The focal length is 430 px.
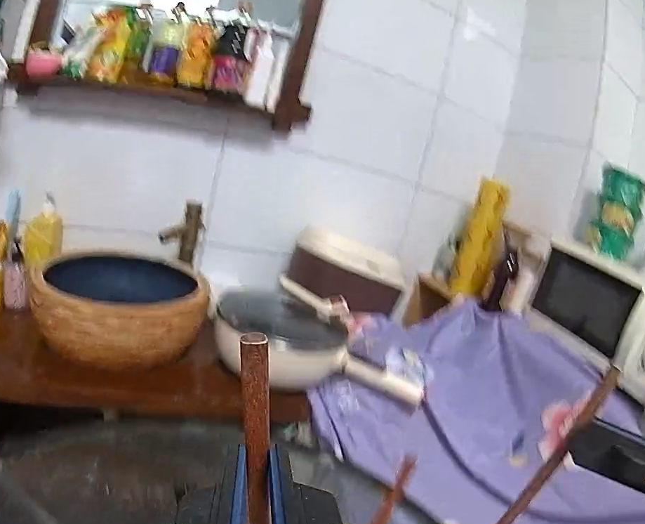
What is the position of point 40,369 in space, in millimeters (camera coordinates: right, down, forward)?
(-524, 183, 660)

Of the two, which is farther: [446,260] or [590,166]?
[446,260]

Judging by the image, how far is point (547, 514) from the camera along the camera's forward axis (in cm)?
65.5

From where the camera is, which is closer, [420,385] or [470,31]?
[420,385]

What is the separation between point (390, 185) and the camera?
4.231 ft

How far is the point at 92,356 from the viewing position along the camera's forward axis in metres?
0.686

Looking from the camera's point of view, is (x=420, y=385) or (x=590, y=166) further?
(x=590, y=166)

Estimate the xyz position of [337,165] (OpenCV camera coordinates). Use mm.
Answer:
(46, -276, 1211)

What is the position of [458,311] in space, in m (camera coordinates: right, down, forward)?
(0.386, 0.127, 1.169)

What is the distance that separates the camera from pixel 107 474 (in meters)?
0.483

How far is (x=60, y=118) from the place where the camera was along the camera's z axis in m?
0.901

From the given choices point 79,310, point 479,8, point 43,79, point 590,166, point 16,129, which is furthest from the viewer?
point 479,8

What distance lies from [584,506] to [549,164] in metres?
0.967

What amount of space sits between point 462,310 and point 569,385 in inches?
15.70

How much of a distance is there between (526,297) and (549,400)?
0.337 metres

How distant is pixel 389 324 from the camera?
3.479 ft

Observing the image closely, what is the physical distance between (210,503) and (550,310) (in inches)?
44.55

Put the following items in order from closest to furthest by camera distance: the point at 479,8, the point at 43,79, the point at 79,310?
1. the point at 79,310
2. the point at 43,79
3. the point at 479,8

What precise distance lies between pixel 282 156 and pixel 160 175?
32.7cm

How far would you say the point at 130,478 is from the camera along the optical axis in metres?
0.493

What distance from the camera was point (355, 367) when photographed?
2.788 feet

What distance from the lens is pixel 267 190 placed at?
3.800 feet

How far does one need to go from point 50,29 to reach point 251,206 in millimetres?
735
